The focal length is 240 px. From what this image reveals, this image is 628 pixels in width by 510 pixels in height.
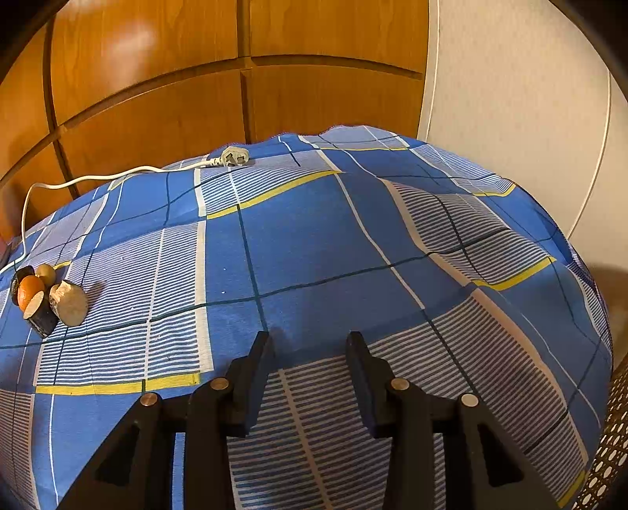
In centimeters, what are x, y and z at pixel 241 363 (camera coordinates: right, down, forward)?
(-2.6, 3.5, 8.7)

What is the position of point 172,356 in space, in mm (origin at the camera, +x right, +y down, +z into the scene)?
(-77, 47, 116)

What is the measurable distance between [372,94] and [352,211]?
374 mm

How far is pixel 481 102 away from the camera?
0.285m

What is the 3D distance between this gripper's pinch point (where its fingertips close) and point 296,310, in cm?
2.0

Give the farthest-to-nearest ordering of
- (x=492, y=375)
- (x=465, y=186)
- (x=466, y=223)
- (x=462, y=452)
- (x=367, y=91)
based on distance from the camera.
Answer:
(x=367, y=91), (x=465, y=186), (x=466, y=223), (x=492, y=375), (x=462, y=452)

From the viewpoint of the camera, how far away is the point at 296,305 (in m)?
0.143

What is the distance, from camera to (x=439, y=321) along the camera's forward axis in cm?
13.1

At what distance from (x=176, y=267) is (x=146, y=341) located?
0.065 meters

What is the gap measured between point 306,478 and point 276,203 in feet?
0.672

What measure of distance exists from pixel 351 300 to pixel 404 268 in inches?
2.04

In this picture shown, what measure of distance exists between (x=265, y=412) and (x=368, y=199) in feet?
0.589

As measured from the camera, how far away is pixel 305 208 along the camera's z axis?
0.203 metres

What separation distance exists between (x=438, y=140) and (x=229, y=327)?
56.4 centimetres

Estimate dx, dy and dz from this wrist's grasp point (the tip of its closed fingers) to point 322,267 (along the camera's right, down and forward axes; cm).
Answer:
(0.9, -4.0, 3.6)

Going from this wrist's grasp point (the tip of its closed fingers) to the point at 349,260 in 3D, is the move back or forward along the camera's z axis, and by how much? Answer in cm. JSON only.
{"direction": "forward", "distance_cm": 4.1}

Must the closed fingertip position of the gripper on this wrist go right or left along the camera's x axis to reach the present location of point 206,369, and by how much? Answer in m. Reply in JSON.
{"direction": "left", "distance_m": 0.055}

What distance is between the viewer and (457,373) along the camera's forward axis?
4.21 inches

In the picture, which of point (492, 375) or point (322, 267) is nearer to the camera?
point (492, 375)

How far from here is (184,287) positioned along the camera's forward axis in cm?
15.2

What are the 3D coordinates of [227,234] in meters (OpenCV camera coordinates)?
(-0.068, -0.032, 0.192)

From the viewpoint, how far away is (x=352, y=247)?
17.9cm

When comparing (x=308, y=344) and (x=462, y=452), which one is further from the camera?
(x=308, y=344)

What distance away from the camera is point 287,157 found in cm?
31.7

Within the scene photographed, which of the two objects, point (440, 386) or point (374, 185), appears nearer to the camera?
point (440, 386)

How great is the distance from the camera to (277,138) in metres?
0.383

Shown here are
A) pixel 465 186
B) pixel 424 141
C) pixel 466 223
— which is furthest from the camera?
pixel 424 141
